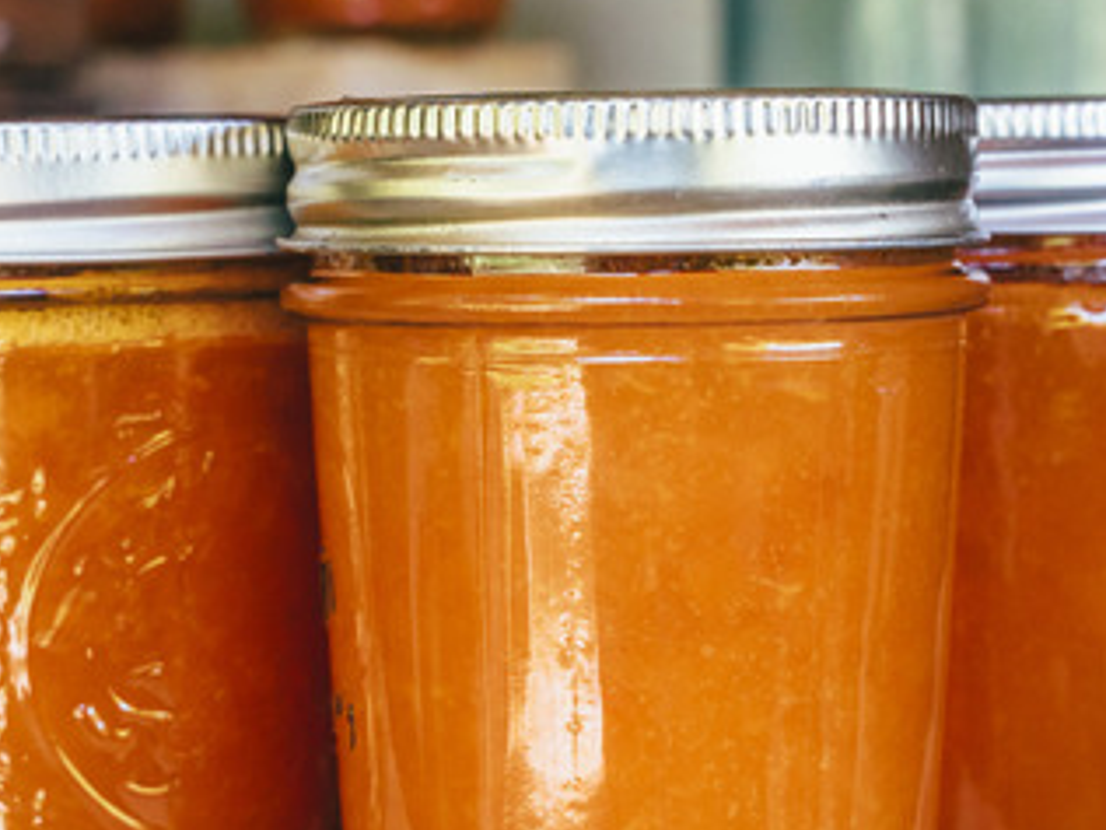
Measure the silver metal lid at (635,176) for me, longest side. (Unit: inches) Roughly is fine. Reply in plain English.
Approximately 3 inches.
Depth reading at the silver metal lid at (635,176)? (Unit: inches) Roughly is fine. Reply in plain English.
The camera is 15 inches from the silver metal lid at (635,176).
